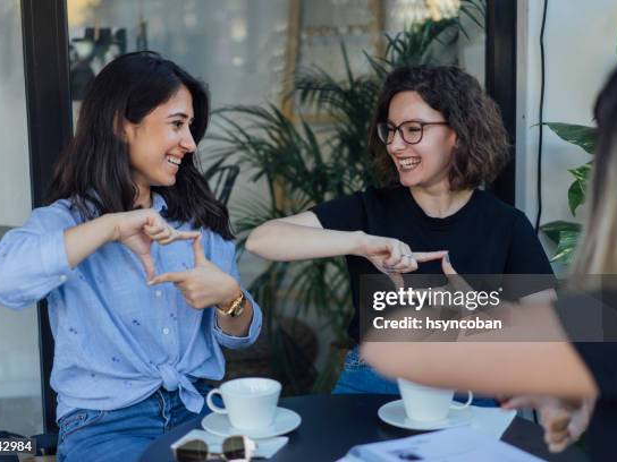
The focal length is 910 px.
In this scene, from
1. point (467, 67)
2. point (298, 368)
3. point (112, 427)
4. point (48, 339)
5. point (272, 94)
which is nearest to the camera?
point (112, 427)

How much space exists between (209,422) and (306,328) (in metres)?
2.40

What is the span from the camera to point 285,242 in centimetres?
216

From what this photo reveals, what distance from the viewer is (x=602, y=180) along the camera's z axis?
1029 mm

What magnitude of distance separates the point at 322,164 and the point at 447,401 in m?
1.87

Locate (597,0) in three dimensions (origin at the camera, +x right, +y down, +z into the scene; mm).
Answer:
(851, -681, 2702)

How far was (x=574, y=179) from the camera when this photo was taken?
274 centimetres

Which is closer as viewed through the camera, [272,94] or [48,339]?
[48,339]

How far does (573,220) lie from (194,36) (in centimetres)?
229

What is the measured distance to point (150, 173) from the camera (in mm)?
2013

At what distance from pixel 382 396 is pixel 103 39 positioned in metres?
2.80

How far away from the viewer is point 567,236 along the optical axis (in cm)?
246

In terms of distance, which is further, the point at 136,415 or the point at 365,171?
the point at 365,171

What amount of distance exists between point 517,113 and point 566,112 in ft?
0.47

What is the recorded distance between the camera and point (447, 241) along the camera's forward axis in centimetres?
217

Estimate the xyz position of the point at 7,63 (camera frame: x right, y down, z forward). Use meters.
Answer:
(-0.88, -0.49, 2.67)

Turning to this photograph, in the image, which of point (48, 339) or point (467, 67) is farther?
point (467, 67)

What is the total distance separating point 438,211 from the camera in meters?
2.23

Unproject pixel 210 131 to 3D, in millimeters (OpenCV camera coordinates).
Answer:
(-462, -467, 4291)

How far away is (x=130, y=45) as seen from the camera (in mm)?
4217

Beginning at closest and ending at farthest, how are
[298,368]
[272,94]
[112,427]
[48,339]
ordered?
1. [112,427]
2. [48,339]
3. [298,368]
4. [272,94]

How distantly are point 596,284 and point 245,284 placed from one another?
3.15 metres

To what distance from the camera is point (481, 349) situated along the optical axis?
110cm
